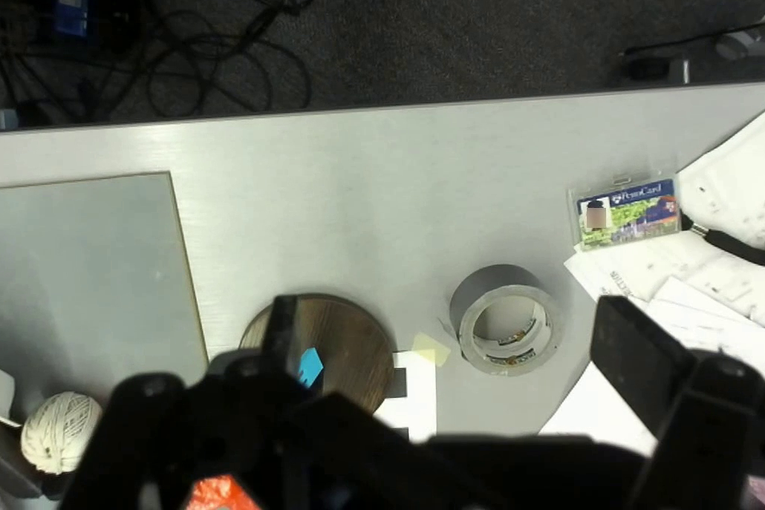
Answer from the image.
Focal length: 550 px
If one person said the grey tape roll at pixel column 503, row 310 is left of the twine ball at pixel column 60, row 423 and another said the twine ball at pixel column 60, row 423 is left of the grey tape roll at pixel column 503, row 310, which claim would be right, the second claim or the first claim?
The second claim.

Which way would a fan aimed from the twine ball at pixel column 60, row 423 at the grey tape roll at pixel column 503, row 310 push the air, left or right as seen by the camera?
Right.

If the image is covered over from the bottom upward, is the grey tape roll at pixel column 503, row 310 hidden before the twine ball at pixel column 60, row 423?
No.

